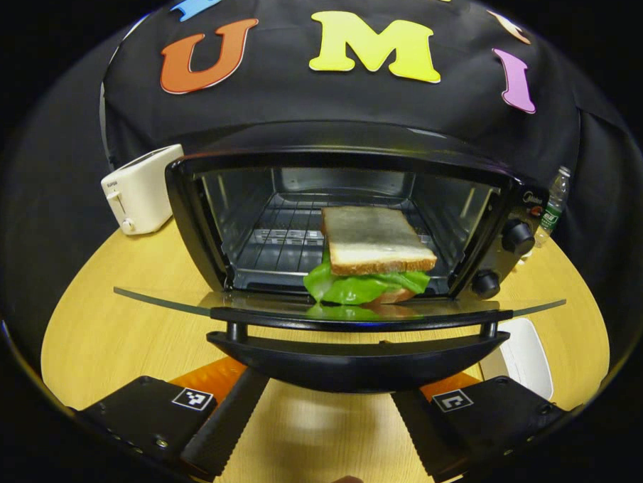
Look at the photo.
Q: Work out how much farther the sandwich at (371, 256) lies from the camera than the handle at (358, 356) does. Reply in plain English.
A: Relative to the handle at (358, 356), the sandwich at (371, 256) is further back by 4.5 inches.
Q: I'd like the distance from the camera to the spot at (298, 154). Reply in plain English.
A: Measured from the camera, the spot at (298, 154) is 5.2 inches away.
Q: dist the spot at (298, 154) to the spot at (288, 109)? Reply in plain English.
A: The direct distance between the spot at (298, 154) and the spot at (288, 109) works out to 16.5 inches.
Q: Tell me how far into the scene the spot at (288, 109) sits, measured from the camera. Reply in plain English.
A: The spot at (288, 109) has a depth from the camera of 17.2 inches.
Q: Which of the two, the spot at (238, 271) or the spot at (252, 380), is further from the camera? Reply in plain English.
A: Seen from the camera, of the spot at (238, 271) and the spot at (252, 380) the further one is the spot at (238, 271).
